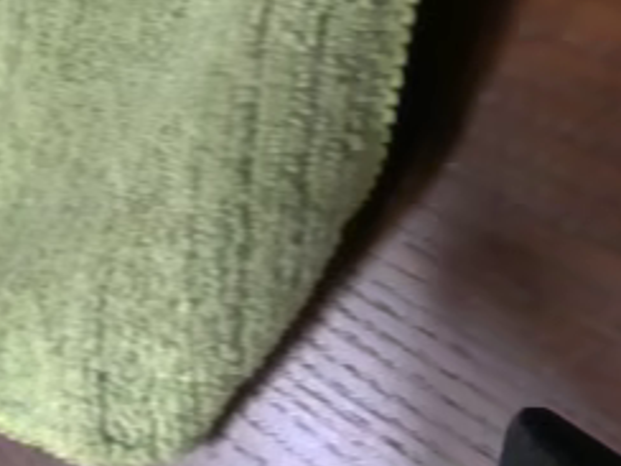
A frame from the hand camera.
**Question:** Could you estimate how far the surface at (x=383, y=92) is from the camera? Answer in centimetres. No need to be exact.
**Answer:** approximately 12 centimetres

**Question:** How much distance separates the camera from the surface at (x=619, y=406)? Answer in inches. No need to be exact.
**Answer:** approximately 5 inches

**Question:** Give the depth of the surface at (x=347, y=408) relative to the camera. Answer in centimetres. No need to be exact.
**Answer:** approximately 14 centimetres

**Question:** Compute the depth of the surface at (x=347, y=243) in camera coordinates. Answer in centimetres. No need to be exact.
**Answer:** approximately 14 centimetres

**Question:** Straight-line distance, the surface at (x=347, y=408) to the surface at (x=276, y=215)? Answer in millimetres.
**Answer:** approximately 38 millimetres

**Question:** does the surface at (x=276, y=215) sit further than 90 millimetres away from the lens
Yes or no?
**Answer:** yes

